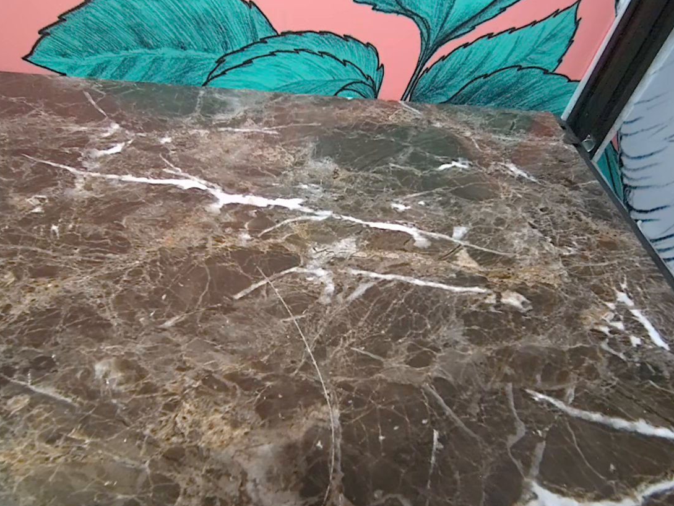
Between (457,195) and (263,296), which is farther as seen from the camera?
(457,195)

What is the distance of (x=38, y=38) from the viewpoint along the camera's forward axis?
0.373 meters

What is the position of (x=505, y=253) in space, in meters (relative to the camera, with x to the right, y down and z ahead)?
(0.106, 0.001, 0.273)

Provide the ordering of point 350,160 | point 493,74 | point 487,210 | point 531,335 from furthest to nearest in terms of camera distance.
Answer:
1. point 493,74
2. point 350,160
3. point 487,210
4. point 531,335

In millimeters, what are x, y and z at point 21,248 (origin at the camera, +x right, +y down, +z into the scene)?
(-179, -2, 224)

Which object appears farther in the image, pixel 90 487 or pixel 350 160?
pixel 350 160

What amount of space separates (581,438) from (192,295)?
0.655 feet

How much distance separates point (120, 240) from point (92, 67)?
0.781 ft

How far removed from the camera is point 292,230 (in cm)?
26.3

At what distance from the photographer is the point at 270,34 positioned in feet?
1.263

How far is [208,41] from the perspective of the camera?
38.4cm

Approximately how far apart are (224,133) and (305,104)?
8.2cm

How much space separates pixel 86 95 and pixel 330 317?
285 millimetres

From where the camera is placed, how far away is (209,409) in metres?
0.178

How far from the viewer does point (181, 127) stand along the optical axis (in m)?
0.326

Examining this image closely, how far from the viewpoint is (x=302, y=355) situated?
7.96 inches

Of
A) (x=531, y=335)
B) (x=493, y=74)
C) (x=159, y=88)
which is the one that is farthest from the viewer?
(x=493, y=74)

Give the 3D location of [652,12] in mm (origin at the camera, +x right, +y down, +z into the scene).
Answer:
(260, -185, 383)

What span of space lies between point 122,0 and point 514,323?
389mm

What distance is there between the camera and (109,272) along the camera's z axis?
22.1cm

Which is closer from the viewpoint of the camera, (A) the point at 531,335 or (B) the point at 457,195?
(A) the point at 531,335

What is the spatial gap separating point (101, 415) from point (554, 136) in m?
0.393

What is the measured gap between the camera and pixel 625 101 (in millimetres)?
419
